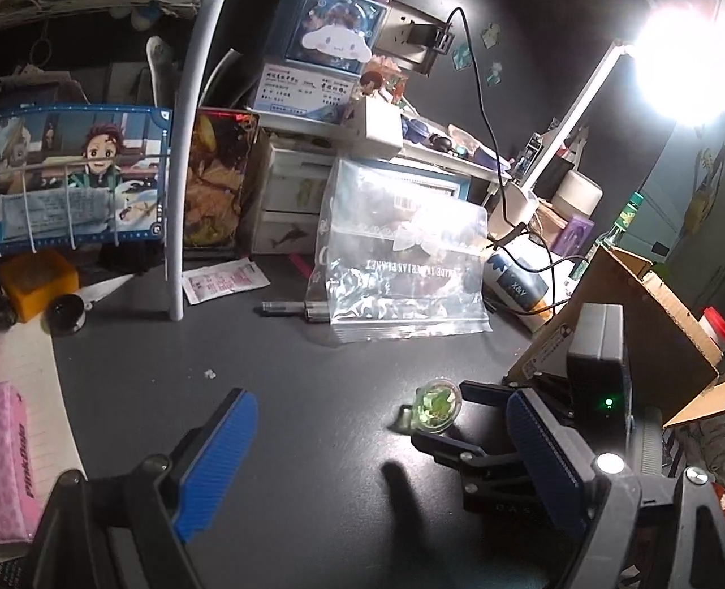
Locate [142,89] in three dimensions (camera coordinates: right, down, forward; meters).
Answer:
(-0.268, -0.244, 0.298)

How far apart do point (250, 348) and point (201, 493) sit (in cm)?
21.2

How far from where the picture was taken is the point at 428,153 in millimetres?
364

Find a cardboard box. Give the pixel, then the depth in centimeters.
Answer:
(660,320), 18.8 centimeters

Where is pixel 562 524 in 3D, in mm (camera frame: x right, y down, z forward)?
(51, 60, 64)

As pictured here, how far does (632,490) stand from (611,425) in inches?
4.01

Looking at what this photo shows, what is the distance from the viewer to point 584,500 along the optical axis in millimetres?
60

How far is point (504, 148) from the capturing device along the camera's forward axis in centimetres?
60.9

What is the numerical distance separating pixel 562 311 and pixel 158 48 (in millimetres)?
467

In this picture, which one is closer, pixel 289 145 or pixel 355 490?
pixel 355 490

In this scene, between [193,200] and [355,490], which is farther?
[193,200]

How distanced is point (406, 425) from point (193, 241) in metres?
0.274

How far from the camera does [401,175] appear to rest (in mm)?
356

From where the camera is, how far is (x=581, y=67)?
0.510 meters

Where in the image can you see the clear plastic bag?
[401,263]

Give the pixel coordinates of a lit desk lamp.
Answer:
(690,63)

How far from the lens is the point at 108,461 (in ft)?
0.529

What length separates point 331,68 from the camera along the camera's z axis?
0.917 ft

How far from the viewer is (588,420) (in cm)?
14.0

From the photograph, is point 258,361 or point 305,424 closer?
point 305,424
